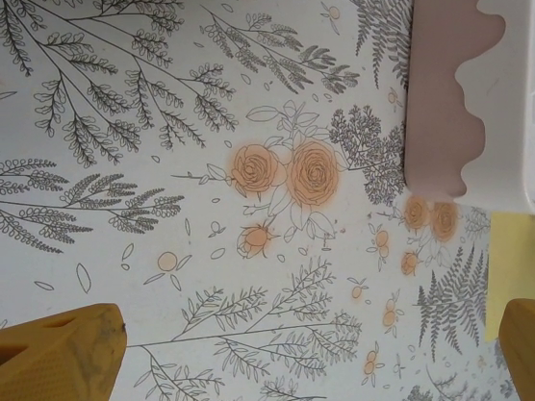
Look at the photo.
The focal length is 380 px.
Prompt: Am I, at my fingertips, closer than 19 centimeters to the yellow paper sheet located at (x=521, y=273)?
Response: Nope

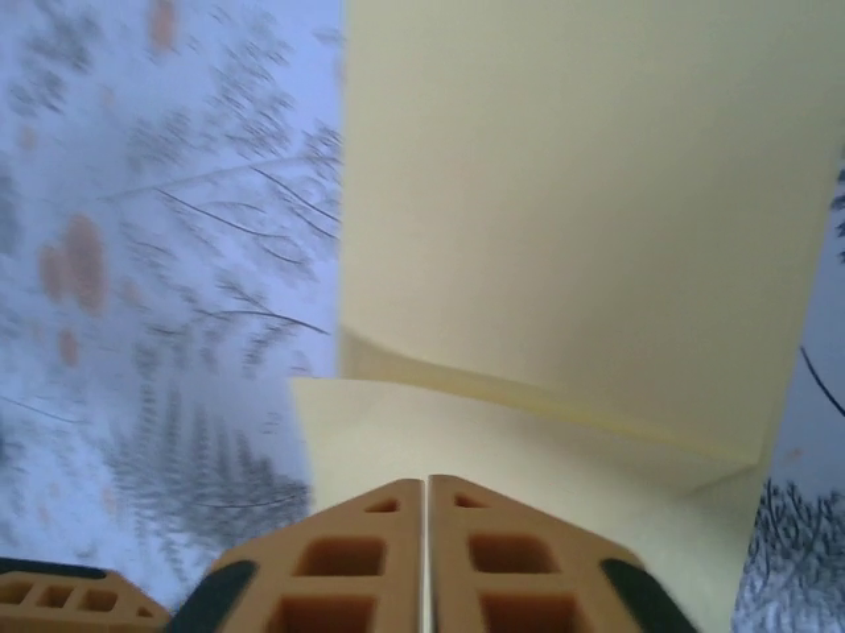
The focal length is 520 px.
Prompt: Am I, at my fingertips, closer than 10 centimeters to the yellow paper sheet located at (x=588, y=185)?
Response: Yep

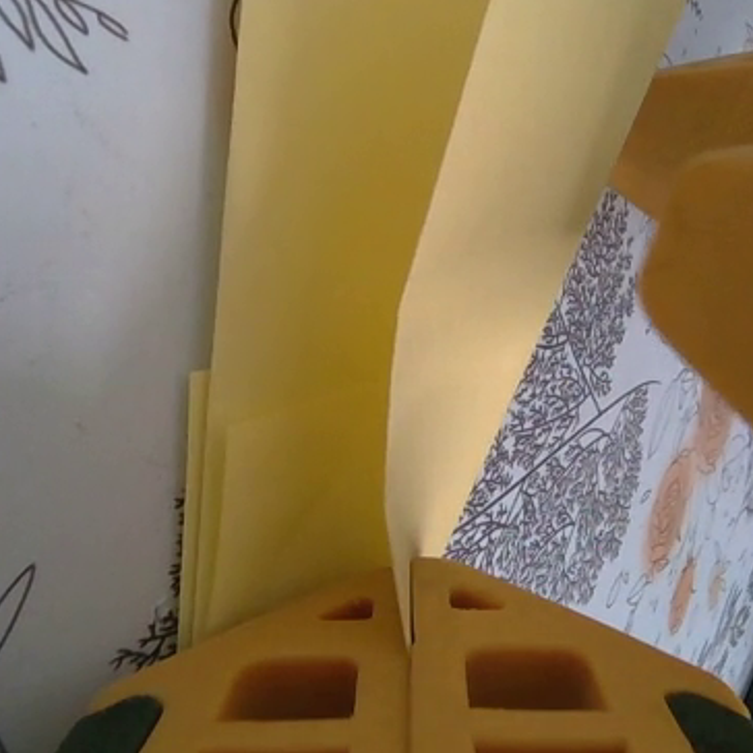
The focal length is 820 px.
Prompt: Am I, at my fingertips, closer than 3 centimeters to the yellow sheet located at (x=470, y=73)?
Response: Nope

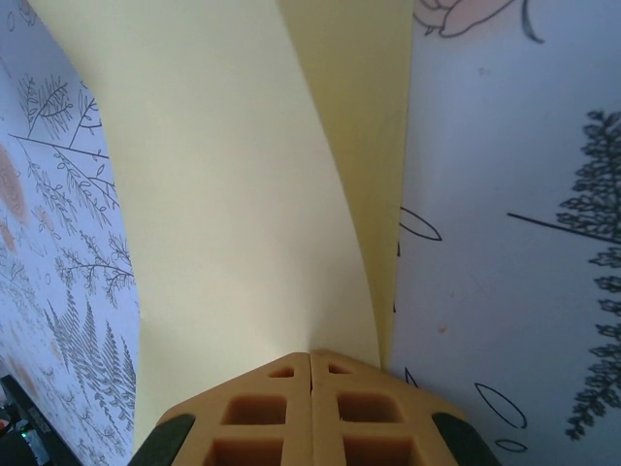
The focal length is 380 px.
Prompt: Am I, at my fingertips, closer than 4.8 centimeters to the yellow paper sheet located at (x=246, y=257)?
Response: Yep

